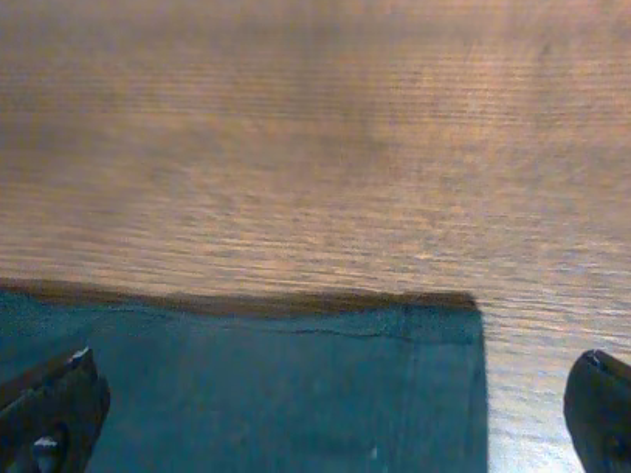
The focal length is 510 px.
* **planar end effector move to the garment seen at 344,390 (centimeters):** 0.3 right, 6.7 down
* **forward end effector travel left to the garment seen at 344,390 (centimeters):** 6.1
